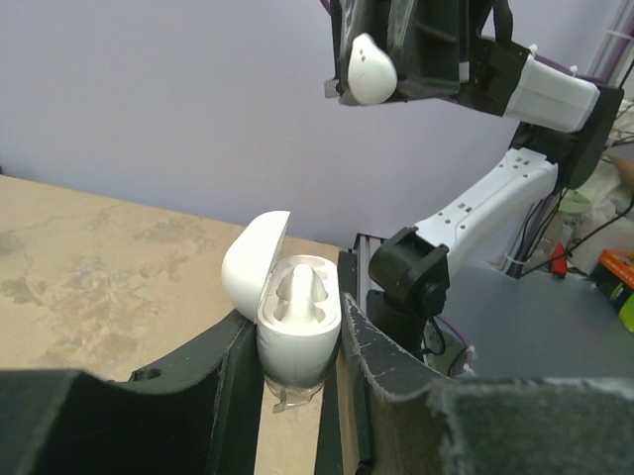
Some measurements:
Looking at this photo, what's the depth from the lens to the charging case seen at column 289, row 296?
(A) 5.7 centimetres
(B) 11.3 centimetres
B
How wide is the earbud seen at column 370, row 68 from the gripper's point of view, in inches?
0.6 inches.
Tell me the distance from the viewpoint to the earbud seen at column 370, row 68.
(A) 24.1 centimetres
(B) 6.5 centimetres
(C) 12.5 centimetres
C
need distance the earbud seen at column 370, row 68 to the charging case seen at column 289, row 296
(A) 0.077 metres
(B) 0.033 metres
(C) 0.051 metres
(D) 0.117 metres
A
